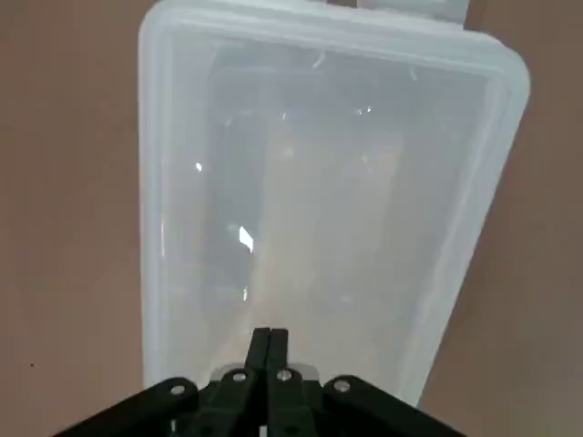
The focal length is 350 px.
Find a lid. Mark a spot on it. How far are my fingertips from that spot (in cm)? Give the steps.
Where the fingertips would meet: pixel (273, 343), depth ≈ 15.6 cm
Lid: pixel (324, 145), depth ≈ 25.4 cm
Ahead = object depth − fingertip depth = 25.4 − 15.6 = 9.8 cm
Right of the fingertips ≈ 3.2 cm
Down from the fingertips ≈ -10.8 cm
Straight-line distance = √(ahead² + right² + down²) = √(9.8² + 3.2² + (-10.8)²) = 14.9 cm
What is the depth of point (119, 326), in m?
0.333
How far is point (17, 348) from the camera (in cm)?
35.0
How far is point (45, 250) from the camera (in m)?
0.310
